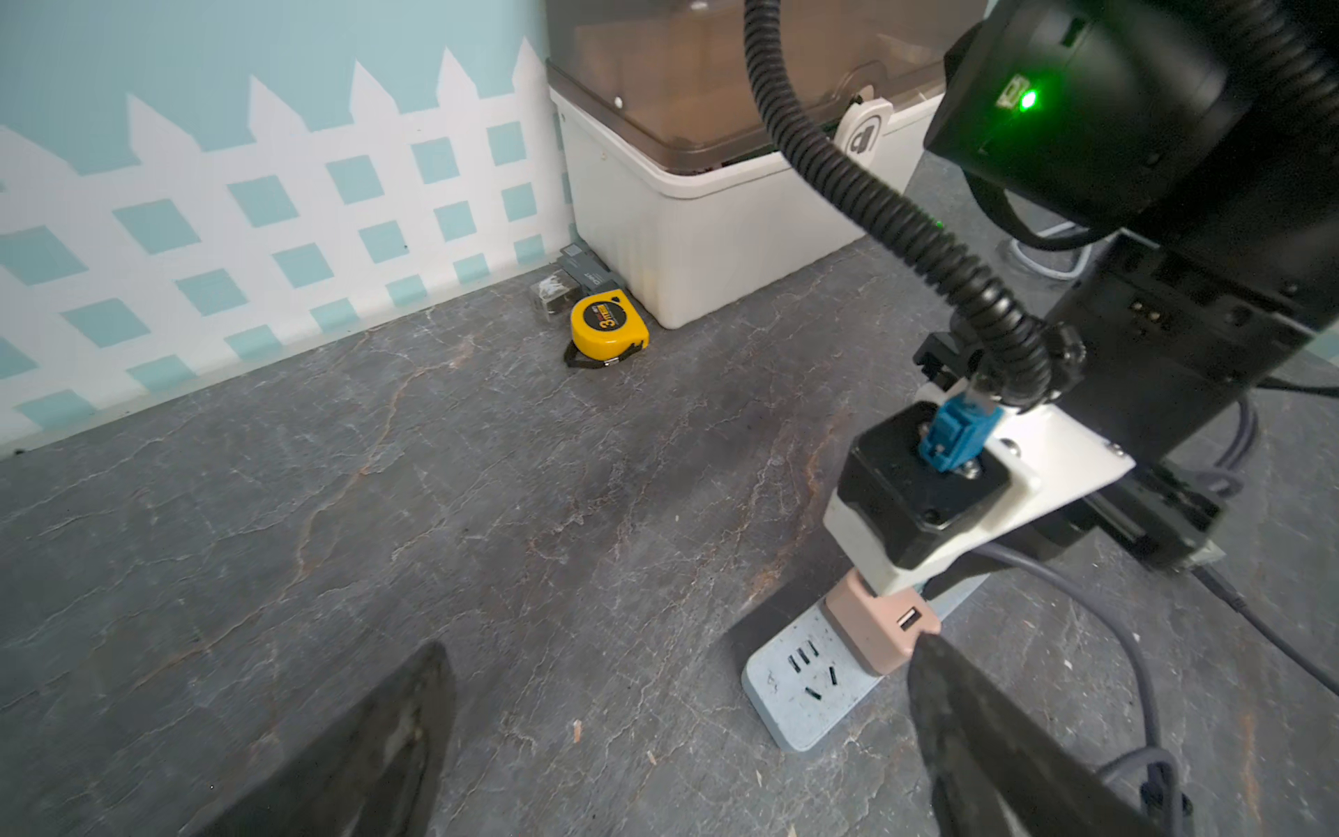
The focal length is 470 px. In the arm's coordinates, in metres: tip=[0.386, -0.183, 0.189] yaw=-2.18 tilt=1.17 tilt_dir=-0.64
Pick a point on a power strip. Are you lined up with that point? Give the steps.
Power strip: at (806, 681)
Where the gripper would land, going straight down: (654, 761)
Offset right in the image ≈ 0.074 m
Offset up in the image ≈ 0.028 m
Image right, in the arm's axes = (cos(yaw), sin(yaw)) = (cos(-2.18), sin(-2.18)) = (-0.572, -0.820)
Image up, in the arm's axes = (-sin(yaw), cos(yaw)) = (0.820, -0.572)
Move = offset right × image right + offset up × image up = 0.074 × (-0.572, -0.820) + 0.028 × (0.820, -0.572) = (-0.019, -0.077) m
Goal = tip + move = (0.386, -0.183) + (-0.019, -0.077) = (0.367, -0.260) m
Length of the move = √((-0.019)² + (-0.077)²) = 0.079 m
Lined up (within 0.02 m)? 0.079 ≥ 0.02, so no
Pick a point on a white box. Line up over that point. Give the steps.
White box: at (704, 236)
Where the gripper would land, going straight down: (654, 761)
Offset right in the image ≈ 0.025 m
Offset up in the image ≈ 0.279 m
Image right, in the arm's axes = (cos(yaw), sin(yaw)) = (cos(-2.18), sin(-2.18)) = (-0.572, -0.820)
Image up, in the arm's axes = (-sin(yaw), cos(yaw)) = (0.820, -0.572)
Move = offset right × image right + offset up × image up = 0.025 × (-0.572, -0.820) + 0.279 × (0.820, -0.572) = (0.214, -0.180) m
Goal = tip + move = (0.386, -0.183) + (0.214, -0.180) = (0.600, -0.363) m
Length of the move = √(0.214² + (-0.180)²) = 0.280 m
Lined up before the move (within 0.02 m)? 0.280 ≥ 0.02, so no
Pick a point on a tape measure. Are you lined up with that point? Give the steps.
Tape measure: at (611, 335)
Where the gripper would land, going straight down: (654, 761)
Offset right in the image ≈ -0.042 m
Offset up in the image ≈ 0.250 m
Image right, in the arm's axes = (cos(yaw), sin(yaw)) = (cos(-2.18), sin(-2.18)) = (-0.572, -0.820)
Image up, in the arm's axes = (-sin(yaw), cos(yaw)) = (0.820, -0.572)
Move = offset right × image right + offset up × image up = -0.042 × (-0.572, -0.820) + 0.250 × (0.820, -0.572) = (0.229, -0.109) m
Goal = tip + move = (0.386, -0.183) + (0.229, -0.109) = (0.615, -0.292) m
Length of the move = √(0.229² + (-0.109)²) = 0.254 m
Lined up (within 0.02 m)? 0.254 ≥ 0.02, so no
